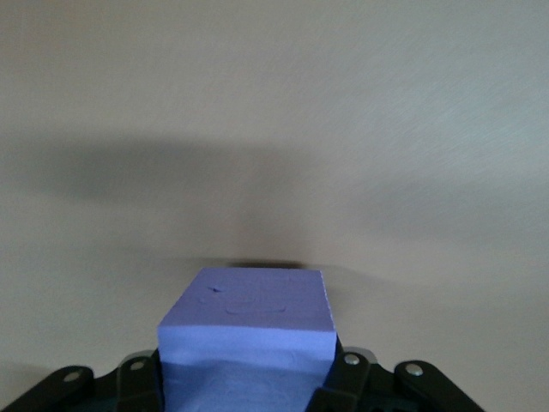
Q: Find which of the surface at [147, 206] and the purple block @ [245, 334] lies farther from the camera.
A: The surface at [147, 206]
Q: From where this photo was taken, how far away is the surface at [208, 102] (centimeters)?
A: 16.6 cm
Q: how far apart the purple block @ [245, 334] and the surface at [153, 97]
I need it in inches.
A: 4.9 in
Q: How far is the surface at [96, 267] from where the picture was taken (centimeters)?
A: 18.7 cm
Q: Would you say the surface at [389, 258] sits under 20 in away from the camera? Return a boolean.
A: True
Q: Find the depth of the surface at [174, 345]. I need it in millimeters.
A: 106 mm
